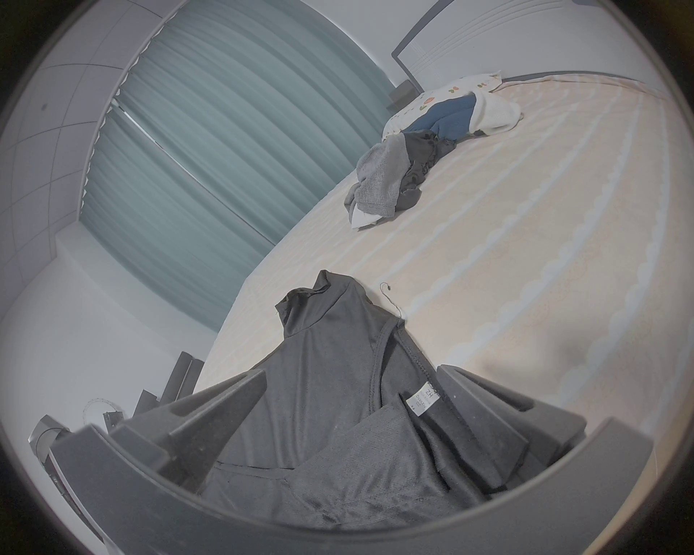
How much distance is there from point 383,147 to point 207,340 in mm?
2972

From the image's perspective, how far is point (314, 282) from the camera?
431mm

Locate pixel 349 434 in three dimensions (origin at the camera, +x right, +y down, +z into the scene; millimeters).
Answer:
(3, 155, 153)

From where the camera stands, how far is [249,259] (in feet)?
5.828

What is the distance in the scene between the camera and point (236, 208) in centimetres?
148.3

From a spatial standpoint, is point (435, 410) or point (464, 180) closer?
point (435, 410)

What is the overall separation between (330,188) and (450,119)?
4.254ft

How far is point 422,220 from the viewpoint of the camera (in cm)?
29.1

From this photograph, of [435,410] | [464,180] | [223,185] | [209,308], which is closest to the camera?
[435,410]

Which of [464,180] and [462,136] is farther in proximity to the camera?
[462,136]

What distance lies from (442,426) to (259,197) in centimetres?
178.0

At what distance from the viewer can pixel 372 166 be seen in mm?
359

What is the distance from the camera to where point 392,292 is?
9.61 inches

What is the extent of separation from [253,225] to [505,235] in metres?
1.814

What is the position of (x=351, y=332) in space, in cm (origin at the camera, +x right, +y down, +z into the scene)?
(0.6, 7.2, 24.0)

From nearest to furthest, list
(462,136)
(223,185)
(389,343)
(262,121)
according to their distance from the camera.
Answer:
(389,343) < (462,136) < (262,121) < (223,185)

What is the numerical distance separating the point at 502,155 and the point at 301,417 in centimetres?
51.4

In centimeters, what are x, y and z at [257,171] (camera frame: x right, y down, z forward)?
(-74.5, -88.4, 134.1)

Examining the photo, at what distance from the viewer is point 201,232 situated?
1555 millimetres

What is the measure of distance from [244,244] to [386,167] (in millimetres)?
1737

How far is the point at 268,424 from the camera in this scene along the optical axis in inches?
9.10

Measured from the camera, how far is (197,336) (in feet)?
6.744
